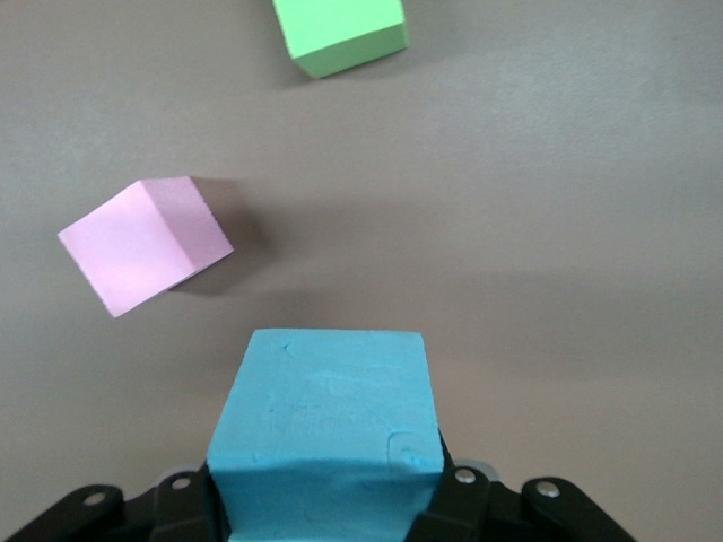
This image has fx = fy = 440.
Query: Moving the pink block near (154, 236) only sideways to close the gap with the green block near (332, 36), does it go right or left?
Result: right
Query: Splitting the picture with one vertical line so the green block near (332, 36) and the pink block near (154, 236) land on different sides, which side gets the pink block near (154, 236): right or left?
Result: left
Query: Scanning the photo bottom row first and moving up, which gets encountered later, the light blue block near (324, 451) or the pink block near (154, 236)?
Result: the pink block
